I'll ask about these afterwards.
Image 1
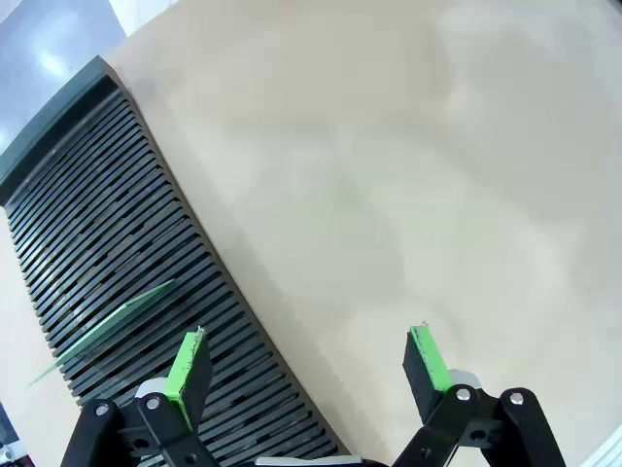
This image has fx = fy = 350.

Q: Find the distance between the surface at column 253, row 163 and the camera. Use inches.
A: 10.2 inches.
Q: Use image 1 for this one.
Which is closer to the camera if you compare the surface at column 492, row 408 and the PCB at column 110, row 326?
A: The surface at column 492, row 408.
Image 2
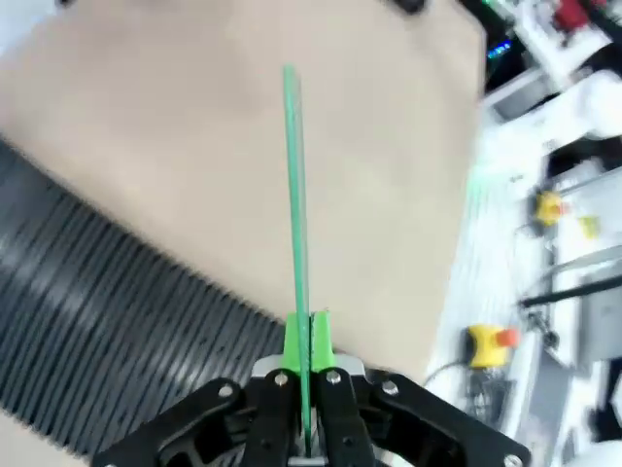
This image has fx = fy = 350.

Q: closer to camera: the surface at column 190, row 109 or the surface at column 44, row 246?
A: The surface at column 44, row 246.
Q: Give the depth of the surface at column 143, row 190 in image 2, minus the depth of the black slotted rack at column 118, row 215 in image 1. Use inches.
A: 1.6 inches.
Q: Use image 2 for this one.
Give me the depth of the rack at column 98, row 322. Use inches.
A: 8.7 inches.
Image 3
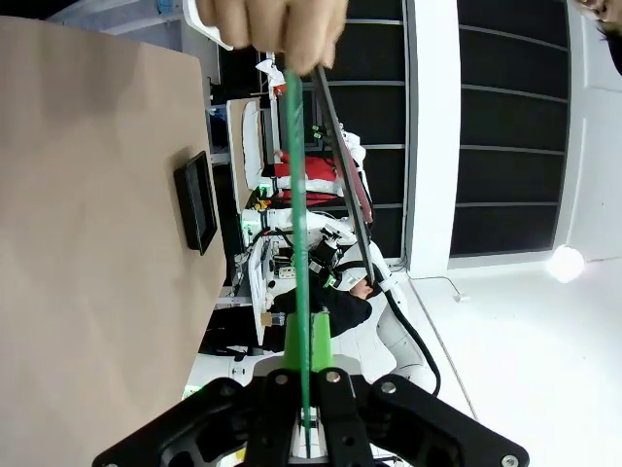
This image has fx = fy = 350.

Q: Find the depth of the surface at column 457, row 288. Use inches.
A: 191.1 inches.
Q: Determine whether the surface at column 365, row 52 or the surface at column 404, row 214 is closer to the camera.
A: The surface at column 365, row 52.
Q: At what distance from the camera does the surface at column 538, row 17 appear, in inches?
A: 143.4 inches.
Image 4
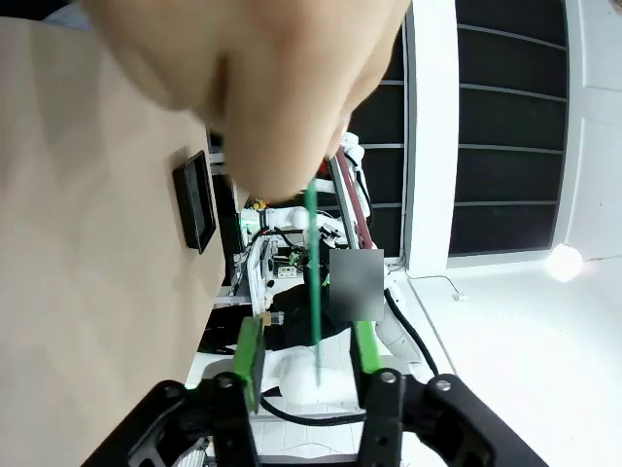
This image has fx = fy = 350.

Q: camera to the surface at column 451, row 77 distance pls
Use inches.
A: 158.7 inches.
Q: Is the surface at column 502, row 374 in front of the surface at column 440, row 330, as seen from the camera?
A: Yes.
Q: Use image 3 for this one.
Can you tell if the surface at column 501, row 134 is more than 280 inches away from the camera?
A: No.
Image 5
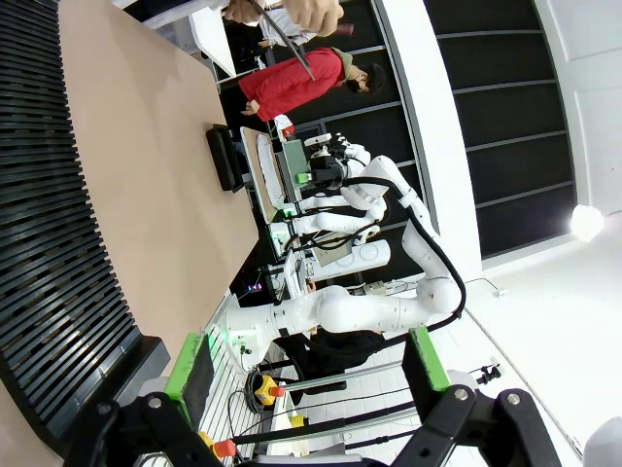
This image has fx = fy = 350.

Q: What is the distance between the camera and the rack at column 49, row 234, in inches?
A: 9.6 inches.
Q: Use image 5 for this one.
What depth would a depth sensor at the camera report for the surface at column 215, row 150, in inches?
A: 34.3 inches.
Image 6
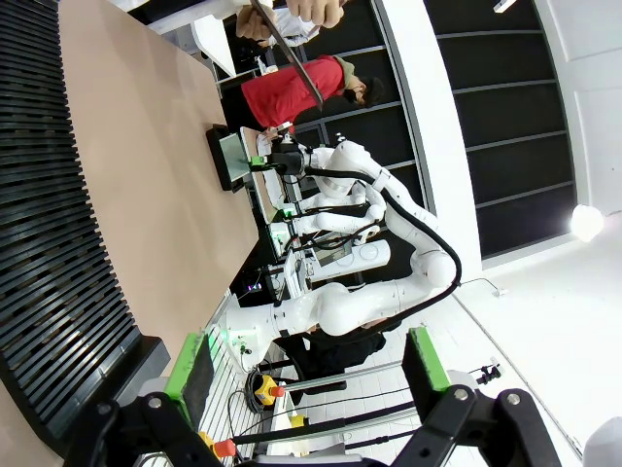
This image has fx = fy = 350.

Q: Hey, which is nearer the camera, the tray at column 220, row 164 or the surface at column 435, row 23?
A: The tray at column 220, row 164.
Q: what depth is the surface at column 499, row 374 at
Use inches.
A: 27.6 inches.
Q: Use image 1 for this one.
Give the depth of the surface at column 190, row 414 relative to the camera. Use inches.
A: 3.9 inches.
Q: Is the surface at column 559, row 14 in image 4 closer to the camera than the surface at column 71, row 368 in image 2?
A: No.
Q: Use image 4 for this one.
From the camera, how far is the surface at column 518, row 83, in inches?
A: 164.0 inches.
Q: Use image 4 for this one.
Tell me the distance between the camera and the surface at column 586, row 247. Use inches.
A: 172.4 inches.
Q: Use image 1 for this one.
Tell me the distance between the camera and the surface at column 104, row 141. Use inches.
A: 10.0 inches.
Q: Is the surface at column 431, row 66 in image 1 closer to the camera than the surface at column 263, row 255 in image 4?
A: Yes.
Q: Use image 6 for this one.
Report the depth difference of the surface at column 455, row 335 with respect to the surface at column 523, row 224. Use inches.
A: -42.6 inches.
